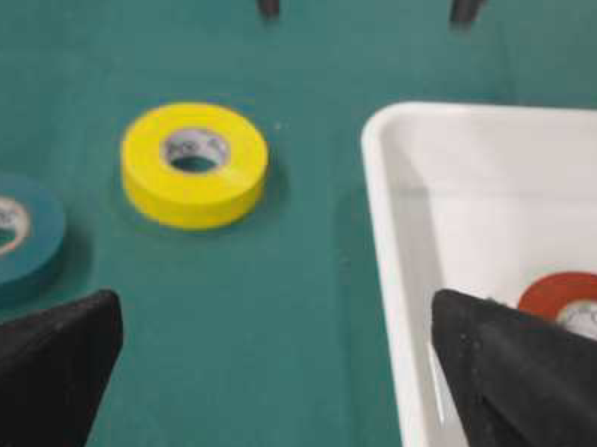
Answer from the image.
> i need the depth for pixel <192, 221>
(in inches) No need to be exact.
19 in.
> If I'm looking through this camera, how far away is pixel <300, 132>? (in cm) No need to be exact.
53 cm.
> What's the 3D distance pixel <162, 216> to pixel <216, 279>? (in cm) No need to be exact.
4 cm.
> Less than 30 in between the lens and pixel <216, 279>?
Yep.
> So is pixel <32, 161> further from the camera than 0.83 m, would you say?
Nope.
